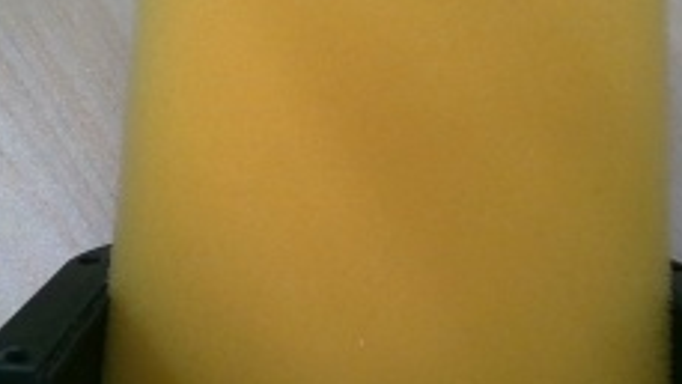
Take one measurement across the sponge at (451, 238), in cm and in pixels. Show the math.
Actual span ≈ 6.6 cm
Opposite edges: (117, 238), (665, 238)
Apparent span = 665 − 117 = 548 px
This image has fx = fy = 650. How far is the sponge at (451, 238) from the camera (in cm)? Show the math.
Depth = focal length × actual span / apparent span = 650 × 6.6 / 548 = 7.8 cm
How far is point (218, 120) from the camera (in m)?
0.077
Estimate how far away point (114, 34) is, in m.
0.126
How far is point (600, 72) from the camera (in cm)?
7.6
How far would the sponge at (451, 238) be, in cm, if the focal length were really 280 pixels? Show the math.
Depth = focal length × actual span / apparent span = 280 × 6.6 / 548 = 3.4 cm
